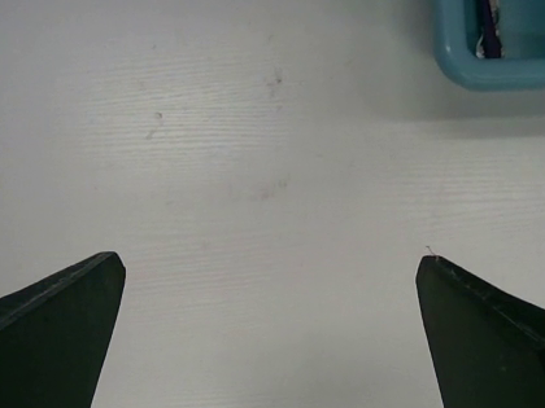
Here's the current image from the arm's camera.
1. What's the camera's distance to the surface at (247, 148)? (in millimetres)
Roughly 395 millimetres.
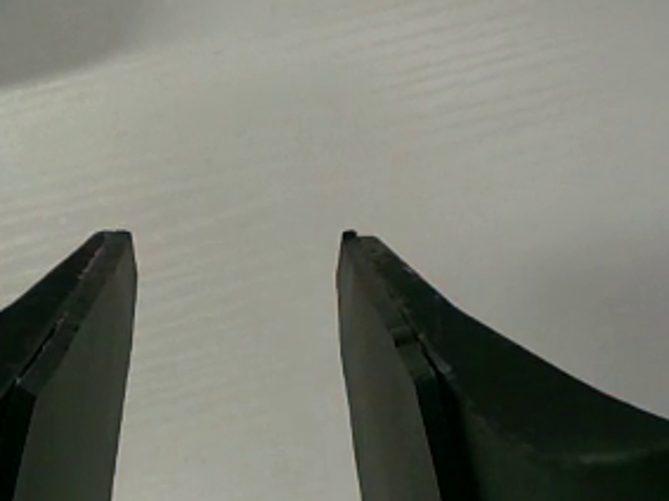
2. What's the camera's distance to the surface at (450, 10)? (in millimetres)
Roughly 268 millimetres.
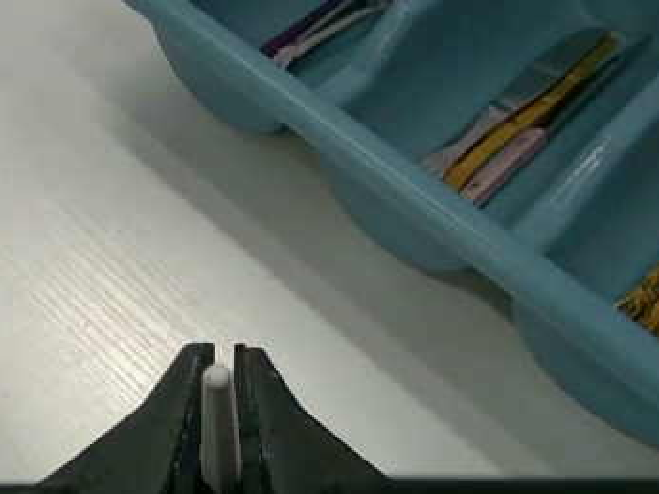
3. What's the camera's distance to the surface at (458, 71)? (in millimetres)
Roughly 455 millimetres.
